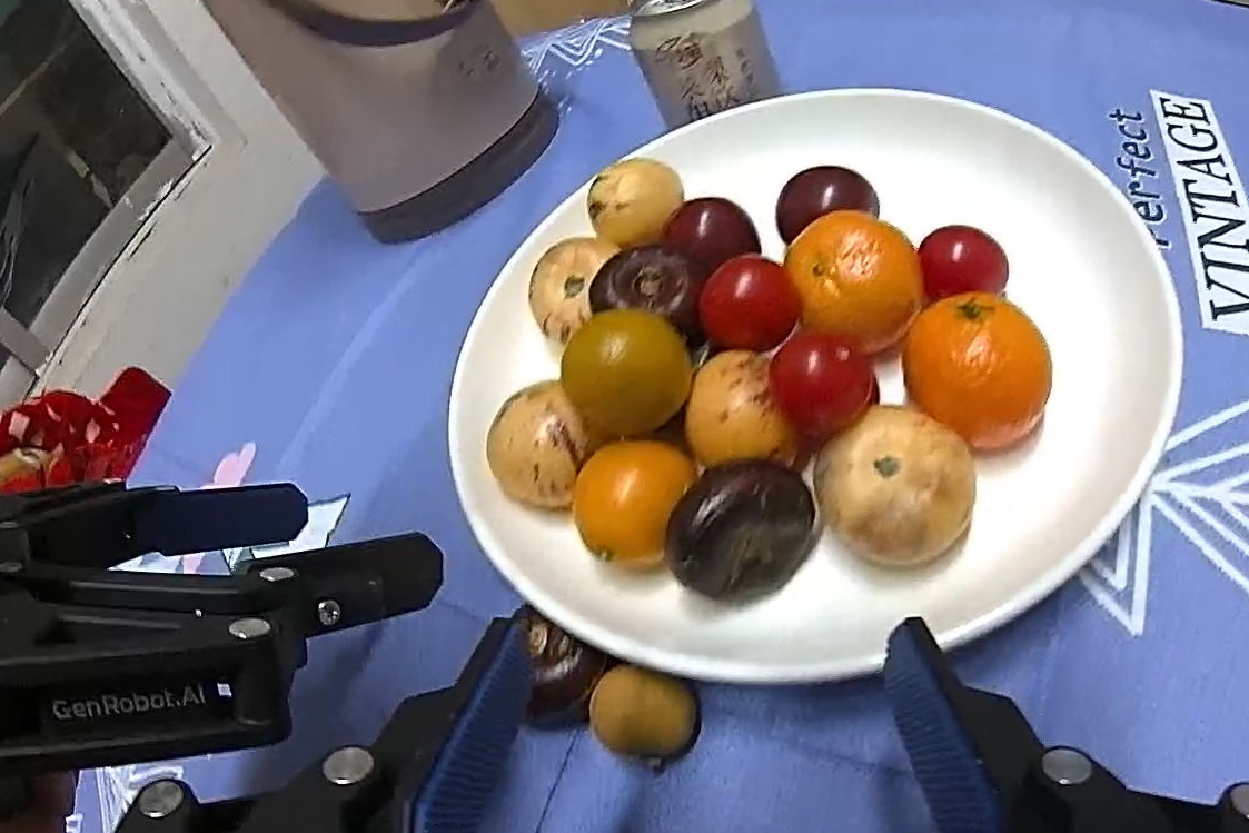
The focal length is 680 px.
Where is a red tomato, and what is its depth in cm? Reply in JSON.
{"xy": [750, 308], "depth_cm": 19.7}
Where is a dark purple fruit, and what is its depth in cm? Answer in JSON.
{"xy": [744, 524], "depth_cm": 17.4}
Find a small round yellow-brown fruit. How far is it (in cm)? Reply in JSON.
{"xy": [645, 714], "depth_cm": 17.3}
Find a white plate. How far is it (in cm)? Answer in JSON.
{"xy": [941, 162], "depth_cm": 25.6}
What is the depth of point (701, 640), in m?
0.181
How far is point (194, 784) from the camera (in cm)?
23.2
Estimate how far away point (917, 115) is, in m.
0.257
